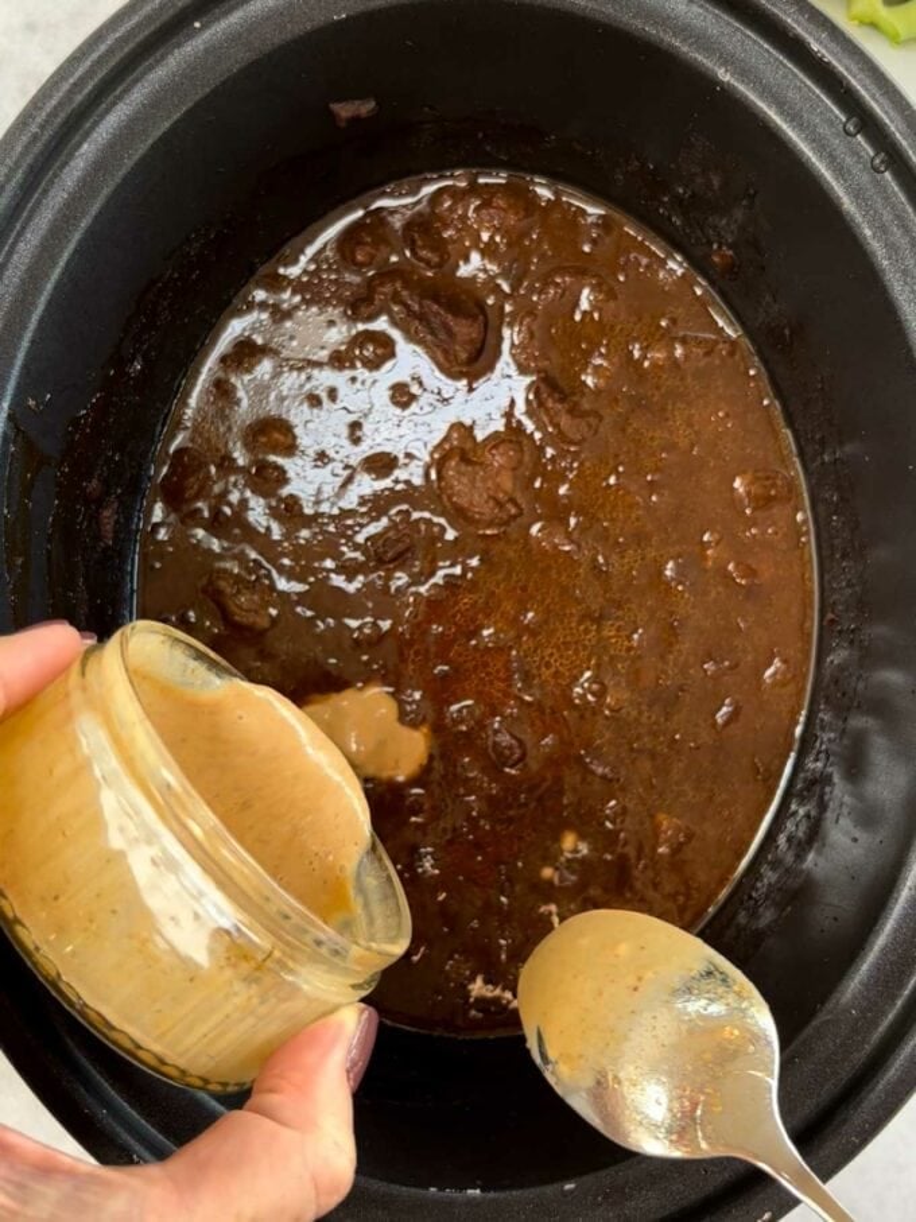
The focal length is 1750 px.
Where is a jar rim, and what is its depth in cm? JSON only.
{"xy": [233, 852], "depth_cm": 30.2}
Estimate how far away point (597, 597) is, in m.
0.412
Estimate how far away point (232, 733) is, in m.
0.337
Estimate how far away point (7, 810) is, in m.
0.314
